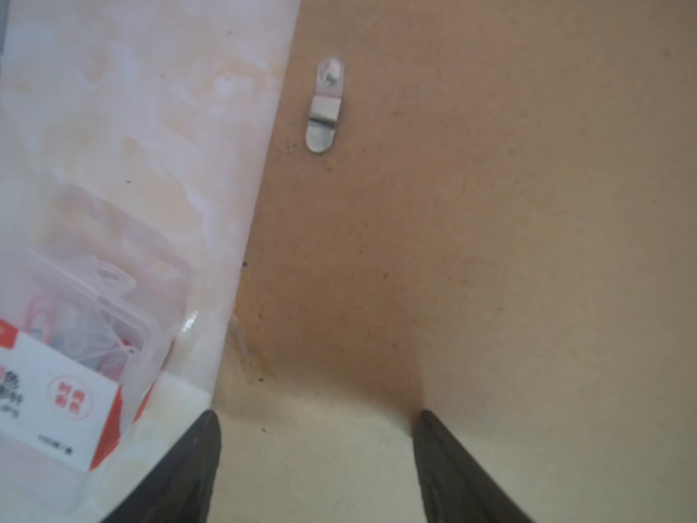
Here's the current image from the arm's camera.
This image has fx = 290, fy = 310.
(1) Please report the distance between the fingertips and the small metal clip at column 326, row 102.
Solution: 9.4 cm
